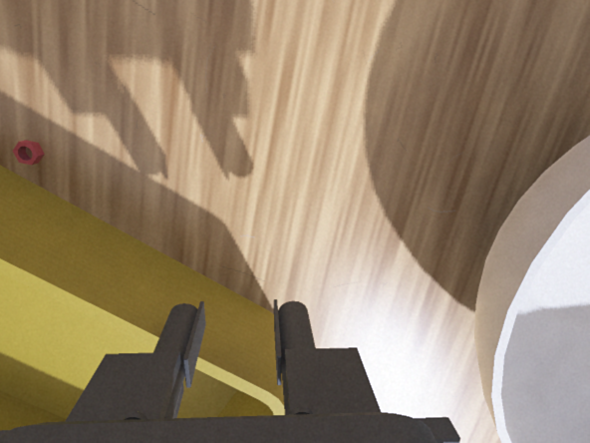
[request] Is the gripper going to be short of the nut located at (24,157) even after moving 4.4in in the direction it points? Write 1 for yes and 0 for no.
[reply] 0
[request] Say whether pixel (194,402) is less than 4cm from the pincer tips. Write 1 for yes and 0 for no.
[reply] 0
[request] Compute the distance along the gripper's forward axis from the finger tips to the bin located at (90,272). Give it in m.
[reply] ~0.008m
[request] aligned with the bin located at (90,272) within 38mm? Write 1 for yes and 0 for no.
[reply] 0
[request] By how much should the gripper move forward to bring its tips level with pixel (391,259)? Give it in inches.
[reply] ~1.7in
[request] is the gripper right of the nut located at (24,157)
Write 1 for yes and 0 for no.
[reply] 1
